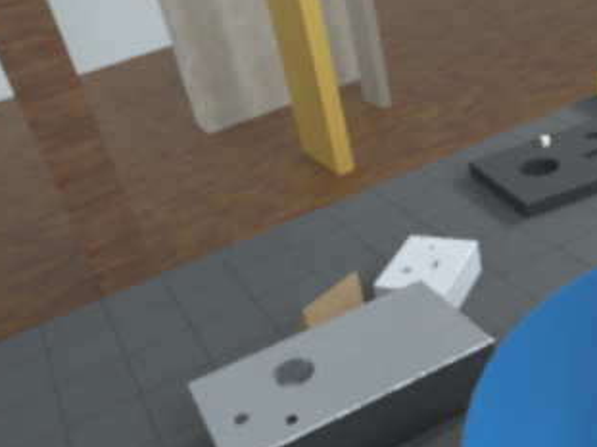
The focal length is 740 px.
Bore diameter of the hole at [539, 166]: 34 mm
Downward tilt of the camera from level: 27 deg
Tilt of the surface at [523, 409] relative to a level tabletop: 64 deg
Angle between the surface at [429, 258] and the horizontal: 2 deg
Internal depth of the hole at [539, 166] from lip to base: 12 mm
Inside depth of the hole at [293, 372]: 16 mm
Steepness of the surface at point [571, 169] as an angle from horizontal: 0 deg
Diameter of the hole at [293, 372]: 24 mm
